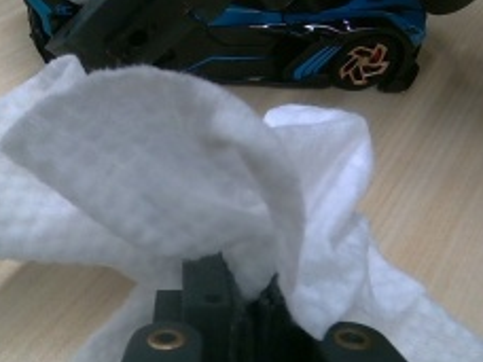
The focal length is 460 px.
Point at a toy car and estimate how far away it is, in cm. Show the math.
Position in the image: (314, 34)
Edges: (32, 37), (424, 37)
Size in pixels = 424 - 32 = 392 px
Real size ≈ 12.8 cm
Depth = focal length · real size / size in pixels = 460 · 12.8 / 392 = 15.0 cm
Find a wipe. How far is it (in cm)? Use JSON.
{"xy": [115, 168], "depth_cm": 8.6}
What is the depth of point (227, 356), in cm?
7.5
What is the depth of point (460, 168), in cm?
15.1
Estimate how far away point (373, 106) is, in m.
0.162
